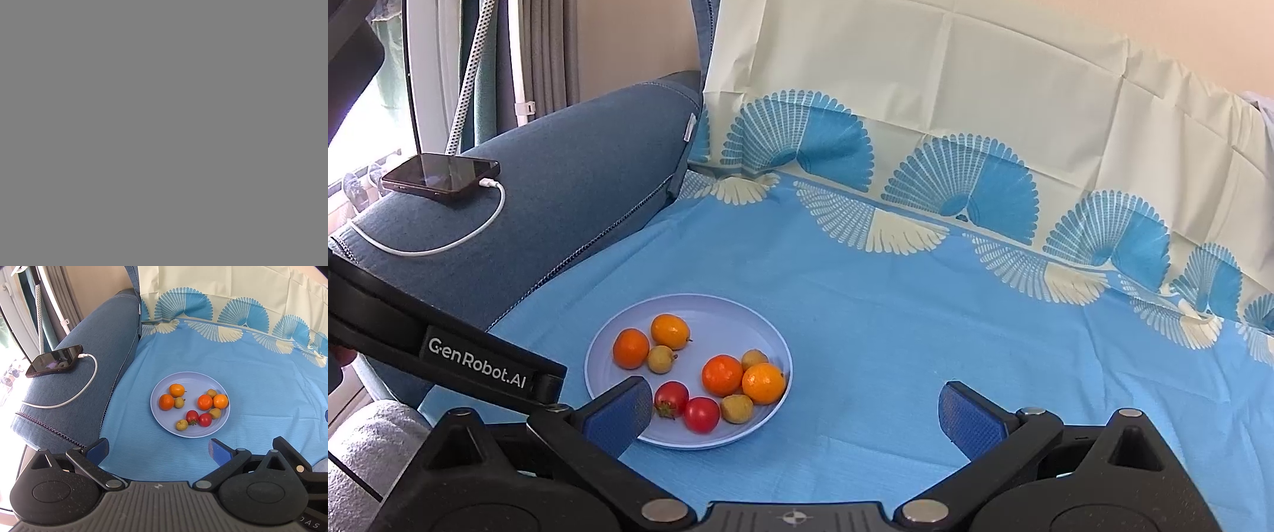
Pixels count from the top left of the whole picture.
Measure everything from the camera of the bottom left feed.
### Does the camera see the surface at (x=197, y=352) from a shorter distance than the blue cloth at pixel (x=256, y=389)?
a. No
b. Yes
a.

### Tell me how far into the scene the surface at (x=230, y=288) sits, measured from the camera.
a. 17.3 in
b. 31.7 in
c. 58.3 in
a.

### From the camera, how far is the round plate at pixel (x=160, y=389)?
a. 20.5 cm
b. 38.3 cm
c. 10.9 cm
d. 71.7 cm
b.

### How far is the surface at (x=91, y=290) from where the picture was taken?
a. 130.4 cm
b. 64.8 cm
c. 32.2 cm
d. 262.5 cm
b.

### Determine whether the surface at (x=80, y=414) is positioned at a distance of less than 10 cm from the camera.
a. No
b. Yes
a.

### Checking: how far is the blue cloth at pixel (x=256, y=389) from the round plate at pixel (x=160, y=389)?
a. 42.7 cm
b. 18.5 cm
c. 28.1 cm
c.

